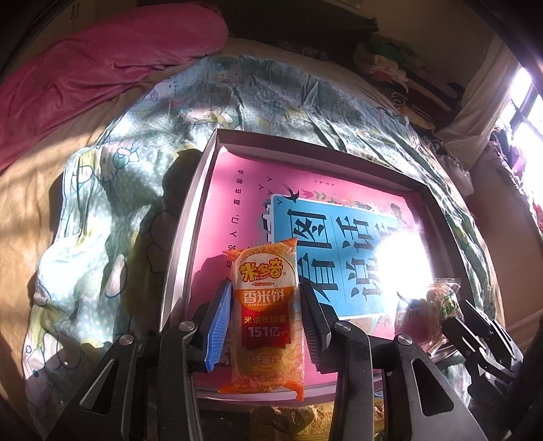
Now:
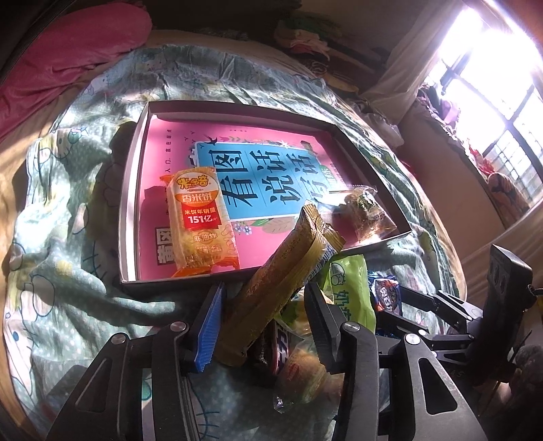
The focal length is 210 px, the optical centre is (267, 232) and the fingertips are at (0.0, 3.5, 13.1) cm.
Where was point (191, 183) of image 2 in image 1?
[259, 271]
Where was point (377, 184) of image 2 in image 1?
[460, 273]
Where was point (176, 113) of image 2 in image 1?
[251, 148]
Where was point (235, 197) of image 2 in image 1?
[313, 287]
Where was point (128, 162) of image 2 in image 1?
[183, 214]
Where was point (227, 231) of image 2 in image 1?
[295, 355]
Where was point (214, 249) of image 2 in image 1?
[274, 377]
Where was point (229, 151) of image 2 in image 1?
[312, 214]
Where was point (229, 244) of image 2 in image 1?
[294, 373]
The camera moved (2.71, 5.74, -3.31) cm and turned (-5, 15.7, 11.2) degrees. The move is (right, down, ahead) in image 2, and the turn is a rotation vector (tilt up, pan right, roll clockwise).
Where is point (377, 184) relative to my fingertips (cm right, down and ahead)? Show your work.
In image 1: (460, 273)
Lens distortion: too large to triangulate
Depth ≈ 26.8 cm
Right of the camera ≈ 15.9 cm
Down from the camera ≈ -6.9 cm
From the fingertips = (right, down, depth) - fingertips = (15.9, -6.9, 26.8) - (0.0, 3.5, 13.1) = (15.9, -10.4, 13.7) cm
Would the fingertips close on that exact spot? no
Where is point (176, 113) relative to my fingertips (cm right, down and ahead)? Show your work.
In image 1: (251, 148)
Lens distortion: too large to triangulate
Depth ≈ 22.1 cm
Right of the camera ≈ -11.7 cm
Down from the camera ≈ -15.3 cm
From the fingertips = (right, down, depth) - fingertips = (-11.7, -15.3, 22.1) - (0.0, 3.5, 13.1) = (-11.7, -18.8, 9.0) cm
Would the fingertips close on that exact spot? no
